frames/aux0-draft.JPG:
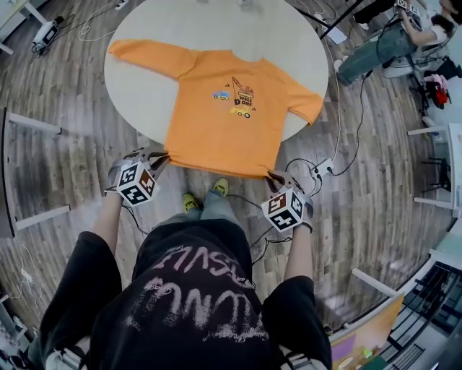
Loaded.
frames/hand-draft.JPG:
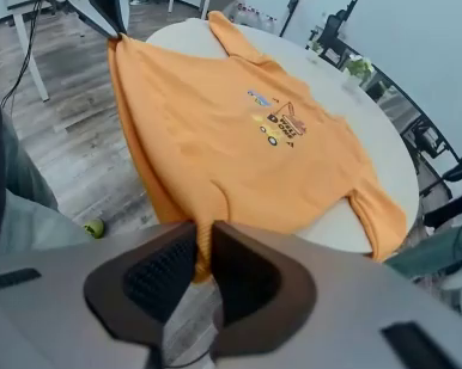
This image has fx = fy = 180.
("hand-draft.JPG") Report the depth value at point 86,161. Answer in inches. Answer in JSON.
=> {"answer_in": 33.0}
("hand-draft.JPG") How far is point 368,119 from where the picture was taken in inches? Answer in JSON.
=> {"answer_in": 20.7}
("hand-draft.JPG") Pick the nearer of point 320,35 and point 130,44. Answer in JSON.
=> {"answer": "point 130,44"}
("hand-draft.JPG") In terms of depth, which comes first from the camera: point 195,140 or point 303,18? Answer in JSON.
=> {"answer": "point 195,140"}
